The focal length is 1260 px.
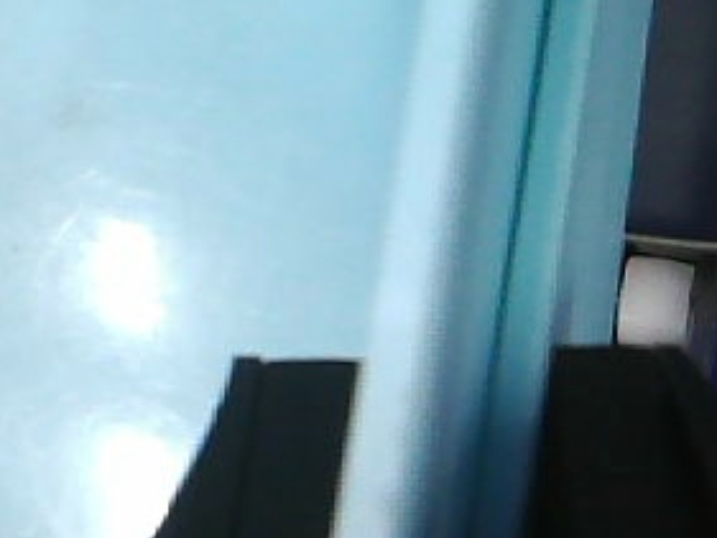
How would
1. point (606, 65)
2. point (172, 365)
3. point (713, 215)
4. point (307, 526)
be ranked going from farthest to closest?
point (713, 215), point (172, 365), point (606, 65), point (307, 526)

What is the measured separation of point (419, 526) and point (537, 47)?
0.137ft

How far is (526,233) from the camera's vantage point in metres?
0.11

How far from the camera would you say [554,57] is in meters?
0.11

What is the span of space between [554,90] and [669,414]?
0.096ft

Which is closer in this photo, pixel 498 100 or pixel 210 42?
pixel 498 100

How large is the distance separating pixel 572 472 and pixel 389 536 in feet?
0.05

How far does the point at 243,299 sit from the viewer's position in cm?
17.5

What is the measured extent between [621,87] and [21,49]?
103 mm

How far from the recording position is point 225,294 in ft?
0.58

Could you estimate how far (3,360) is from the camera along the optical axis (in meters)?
0.19

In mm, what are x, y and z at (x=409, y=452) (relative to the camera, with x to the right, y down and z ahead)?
(4, 13, 89)

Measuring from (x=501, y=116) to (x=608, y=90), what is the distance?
0.02 m

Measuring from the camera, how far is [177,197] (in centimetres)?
18.3

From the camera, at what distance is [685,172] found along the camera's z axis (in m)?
0.42

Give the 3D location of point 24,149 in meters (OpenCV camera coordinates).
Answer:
(-0.049, -0.018, 0.190)

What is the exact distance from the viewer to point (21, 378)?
0.19m

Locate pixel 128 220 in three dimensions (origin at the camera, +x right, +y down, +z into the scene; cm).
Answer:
(-3.3, -0.7, 18.5)

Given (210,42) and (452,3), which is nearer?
(452,3)

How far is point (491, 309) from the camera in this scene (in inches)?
4.05

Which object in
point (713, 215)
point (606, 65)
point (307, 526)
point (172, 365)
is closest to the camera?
point (307, 526)

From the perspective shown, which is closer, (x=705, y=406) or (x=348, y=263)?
(x=705, y=406)

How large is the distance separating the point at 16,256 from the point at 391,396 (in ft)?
0.37
